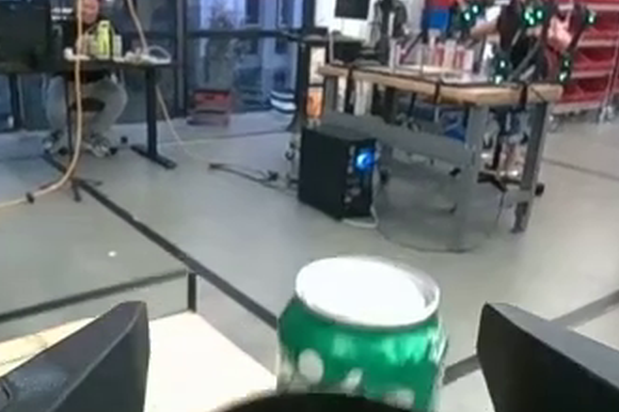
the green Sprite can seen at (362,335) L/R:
Right
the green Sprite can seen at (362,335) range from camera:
0.21 meters
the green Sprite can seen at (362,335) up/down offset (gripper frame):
0.05 meters down
